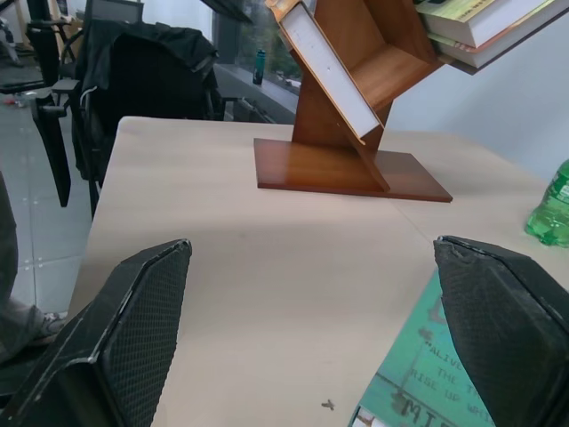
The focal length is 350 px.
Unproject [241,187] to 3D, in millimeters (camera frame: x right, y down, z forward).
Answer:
(-52, -31, 477)

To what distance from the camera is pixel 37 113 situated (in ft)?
3.39

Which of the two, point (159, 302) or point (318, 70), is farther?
point (318, 70)

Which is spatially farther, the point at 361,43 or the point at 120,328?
the point at 361,43

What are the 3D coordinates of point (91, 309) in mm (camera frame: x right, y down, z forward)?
(-36, 19, 66)

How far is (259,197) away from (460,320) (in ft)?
1.26

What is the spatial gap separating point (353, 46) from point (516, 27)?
27.8 centimetres

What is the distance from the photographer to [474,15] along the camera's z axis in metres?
0.32

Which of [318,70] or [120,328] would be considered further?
[318,70]

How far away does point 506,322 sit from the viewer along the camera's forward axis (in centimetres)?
6.8

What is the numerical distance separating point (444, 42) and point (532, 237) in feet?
0.95

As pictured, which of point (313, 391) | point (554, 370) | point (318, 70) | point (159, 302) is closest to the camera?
point (554, 370)

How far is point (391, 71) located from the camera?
0.48 m

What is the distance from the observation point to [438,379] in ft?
0.78

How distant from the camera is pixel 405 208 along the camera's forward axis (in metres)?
0.49

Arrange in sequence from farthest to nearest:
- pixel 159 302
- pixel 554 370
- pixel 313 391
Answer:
pixel 313 391 → pixel 159 302 → pixel 554 370

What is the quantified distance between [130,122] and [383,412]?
602mm

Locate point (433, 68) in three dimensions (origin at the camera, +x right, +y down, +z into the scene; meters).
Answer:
(0.195, -0.180, 0.437)

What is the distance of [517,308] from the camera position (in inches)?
2.58

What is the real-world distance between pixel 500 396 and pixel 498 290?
2.1 cm

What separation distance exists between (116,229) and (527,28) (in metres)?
0.46

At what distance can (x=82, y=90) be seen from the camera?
1.22 meters

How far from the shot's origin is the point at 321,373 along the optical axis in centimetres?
25.8
